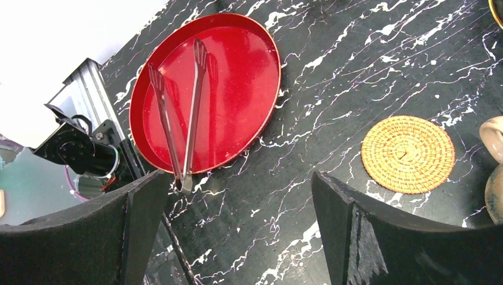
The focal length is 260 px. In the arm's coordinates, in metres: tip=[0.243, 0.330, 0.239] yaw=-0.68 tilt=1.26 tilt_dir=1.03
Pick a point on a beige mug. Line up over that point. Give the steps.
Beige mug: at (491, 127)
Where the gripper would land: (310, 211)
Error right in the image ~ 0.187 m
Error up in the image ~ 0.061 m
Image right, in the arm's axes = (cos(yaw), sin(yaw)) = (cos(-0.68), sin(-0.68)) = (0.778, -0.629)
Image up, in the arm's axes = (-sin(yaw), cos(yaw)) = (0.629, 0.778)
Move = error right * image right + error up * image up = 0.187 * (0.778, -0.629) + 0.061 * (0.629, 0.778) = (0.184, -0.070) m
Target = tip + move = (0.243, 0.330) + (0.184, -0.070) = (0.427, 0.260) m
Distance to move = sqrt(0.184**2 + (-0.070)**2) = 0.197 m
Lined up before the move (within 0.02 m)? 0.197 >= 0.02, so no
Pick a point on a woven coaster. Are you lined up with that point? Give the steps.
Woven coaster: at (407, 148)
Where the gripper would land: (310, 211)
Error right in the image ~ 0.127 m
Error up in the image ~ 0.068 m
Image right, in the arm's axes = (cos(yaw), sin(yaw)) = (cos(-0.68), sin(-0.68)) = (0.778, -0.629)
Image up, in the arm's axes = (-sin(yaw), cos(yaw)) = (0.629, 0.778)
Move = error right * image right + error up * image up = 0.127 * (0.778, -0.629) + 0.068 * (0.629, 0.778) = (0.142, -0.027) m
Target = tip + move = (0.243, 0.330) + (0.142, -0.027) = (0.385, 0.303) m
Distance to move = sqrt(0.142**2 + (-0.027)**2) = 0.145 m
Lined up (within 0.02 m)? 0.145 >= 0.02, so no
